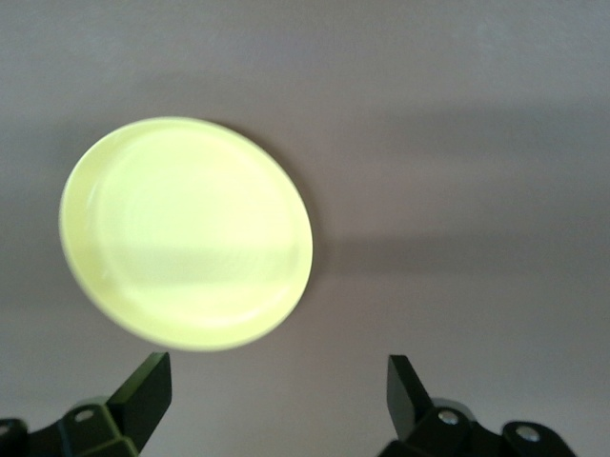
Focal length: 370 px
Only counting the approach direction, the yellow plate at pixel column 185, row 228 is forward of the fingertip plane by 125 millimeters.
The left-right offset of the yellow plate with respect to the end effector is 81 millimeters left.
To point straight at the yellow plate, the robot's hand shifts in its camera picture up.
